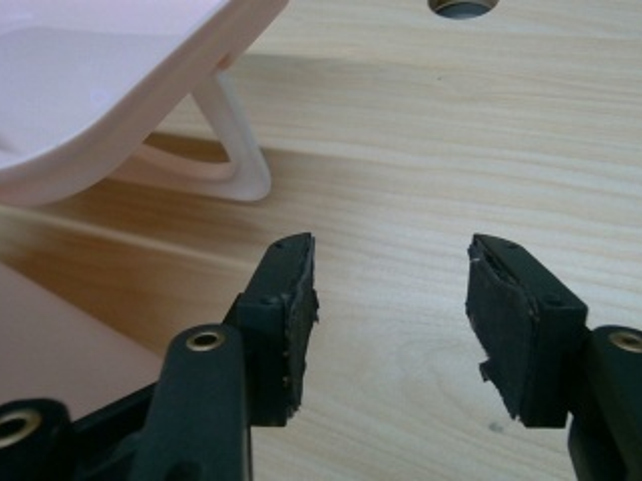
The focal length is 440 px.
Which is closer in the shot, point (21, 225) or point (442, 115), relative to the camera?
point (442, 115)

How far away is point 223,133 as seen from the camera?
0.664 feet

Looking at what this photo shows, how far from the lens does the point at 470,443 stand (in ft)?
0.522

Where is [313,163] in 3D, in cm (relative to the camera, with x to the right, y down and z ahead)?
(-0.3, -4.4, 25.0)

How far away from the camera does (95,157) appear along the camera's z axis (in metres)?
0.126

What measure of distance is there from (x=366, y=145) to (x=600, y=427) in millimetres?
206

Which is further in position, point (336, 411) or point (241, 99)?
point (241, 99)

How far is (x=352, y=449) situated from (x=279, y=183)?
143mm

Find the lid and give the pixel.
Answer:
[81,91]

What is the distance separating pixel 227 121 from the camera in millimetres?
195

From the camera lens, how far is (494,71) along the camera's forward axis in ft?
0.844

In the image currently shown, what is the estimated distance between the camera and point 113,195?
0.888 ft

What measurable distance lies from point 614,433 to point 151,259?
0.741 ft

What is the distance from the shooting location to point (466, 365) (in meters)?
0.174

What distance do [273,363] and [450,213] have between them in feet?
0.518

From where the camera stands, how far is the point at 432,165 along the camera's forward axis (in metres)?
0.230

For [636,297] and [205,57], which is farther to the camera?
[636,297]

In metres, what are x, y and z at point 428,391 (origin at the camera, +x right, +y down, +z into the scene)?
(0.043, 0.061, 0.172)
